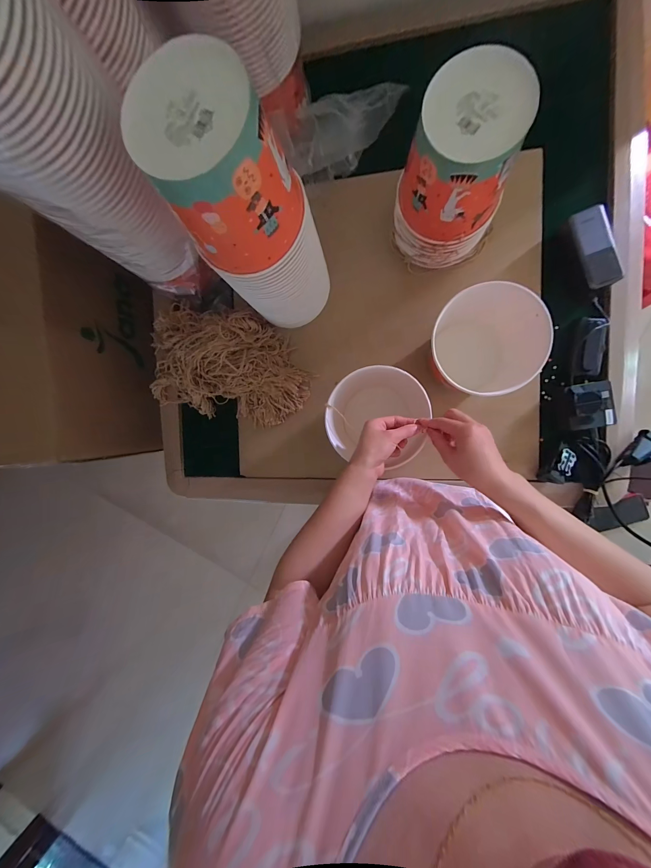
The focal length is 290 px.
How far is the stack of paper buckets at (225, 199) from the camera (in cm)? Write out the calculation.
Edge pixels: (157, 49), (296, 328)
True span ≈ 44.0 cm
Apparent span = √((296 − 157)² + (328 − 49)²) = 312 px
Depth = focal length × true span / apparent span = 290 × 44.0 / 312 = 40.9 cm
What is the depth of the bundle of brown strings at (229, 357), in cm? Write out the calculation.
Edge pixels: (151, 385), (309, 384)
True span ≈ 32.2 cm
Apparent span = √((309 − 151)² + (385 − 384)²) = 158 px
Depth = focal length × true span / apparent span = 290 × 32.2 / 158 = 59.1 cm
